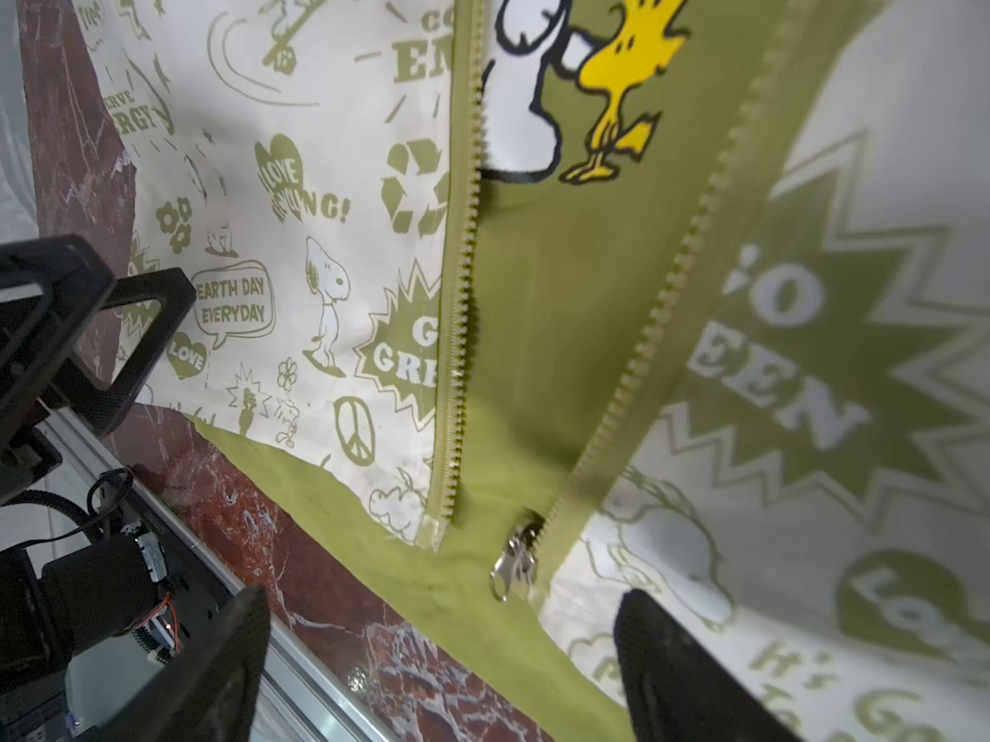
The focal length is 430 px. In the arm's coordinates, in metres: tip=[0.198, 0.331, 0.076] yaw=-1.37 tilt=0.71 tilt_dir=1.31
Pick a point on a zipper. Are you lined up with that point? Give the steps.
Zipper: at (467, 33)
Spot straight below the gripper: (546, 497)
Gap right in the image ~ -0.027 m
Gap up in the image ~ 0.133 m
Image right, in the arm's axes = (cos(yaw), sin(yaw)) = (cos(-1.37), sin(-1.37)) = (0.199, -0.980)
Image up, in the arm's axes = (-sin(yaw), cos(yaw)) = (0.980, 0.199)
Move = gap right * image right + gap up * image up = -0.027 * (0.199, -0.980) + 0.133 * (0.980, 0.199) = (0.125, 0.053) m
Goal = tip + move = (0.198, 0.331) + (0.125, 0.053) = (0.323, 0.384) m
Distance to move = sqrt(0.125**2 + 0.053**2) = 0.136 m
Lined up (within 0.02 m)? 0.136 >= 0.02, so no
